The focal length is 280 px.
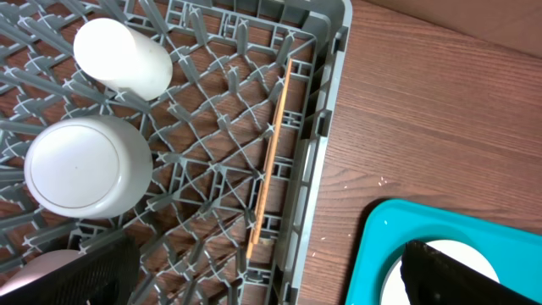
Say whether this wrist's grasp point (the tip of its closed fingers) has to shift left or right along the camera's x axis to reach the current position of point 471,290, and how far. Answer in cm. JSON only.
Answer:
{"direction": "right", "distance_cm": 4.8}

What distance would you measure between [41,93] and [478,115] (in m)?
0.63

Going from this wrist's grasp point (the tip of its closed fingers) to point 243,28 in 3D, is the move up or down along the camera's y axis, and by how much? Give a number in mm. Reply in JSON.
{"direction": "up", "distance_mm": 174}

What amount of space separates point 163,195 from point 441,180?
0.40 m

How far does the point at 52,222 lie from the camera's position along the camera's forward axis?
0.34m

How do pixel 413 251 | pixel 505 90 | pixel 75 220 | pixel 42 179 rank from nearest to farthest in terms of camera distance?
pixel 413 251
pixel 42 179
pixel 75 220
pixel 505 90

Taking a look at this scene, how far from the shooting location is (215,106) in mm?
374

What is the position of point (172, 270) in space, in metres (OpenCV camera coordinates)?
(-0.130, 0.154, 0.358)

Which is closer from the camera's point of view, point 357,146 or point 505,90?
point 357,146

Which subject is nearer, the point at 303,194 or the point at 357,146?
the point at 303,194

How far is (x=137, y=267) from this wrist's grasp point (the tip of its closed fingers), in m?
0.05

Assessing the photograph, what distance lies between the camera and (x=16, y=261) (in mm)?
328

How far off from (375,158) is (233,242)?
237 millimetres

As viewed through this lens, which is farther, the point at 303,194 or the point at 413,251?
the point at 303,194

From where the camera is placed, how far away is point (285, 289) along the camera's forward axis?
28.7cm

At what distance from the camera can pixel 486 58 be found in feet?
1.43

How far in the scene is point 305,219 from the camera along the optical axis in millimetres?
286

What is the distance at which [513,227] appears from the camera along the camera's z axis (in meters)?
0.43

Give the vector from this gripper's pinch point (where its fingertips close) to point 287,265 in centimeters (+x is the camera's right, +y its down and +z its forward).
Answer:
(1.8, 9.1, 20.9)

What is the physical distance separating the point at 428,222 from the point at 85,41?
0.48m

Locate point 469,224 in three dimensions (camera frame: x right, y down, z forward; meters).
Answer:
(0.299, 0.108, 0.413)

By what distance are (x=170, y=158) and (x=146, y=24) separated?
0.18m

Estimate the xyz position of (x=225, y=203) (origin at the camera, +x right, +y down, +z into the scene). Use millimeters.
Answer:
(-61, 67, 364)

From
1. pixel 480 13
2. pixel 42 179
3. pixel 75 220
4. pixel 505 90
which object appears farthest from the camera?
pixel 505 90

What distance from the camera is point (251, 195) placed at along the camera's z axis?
0.37m

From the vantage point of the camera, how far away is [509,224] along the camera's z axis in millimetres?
430

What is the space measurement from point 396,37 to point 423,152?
0.593ft
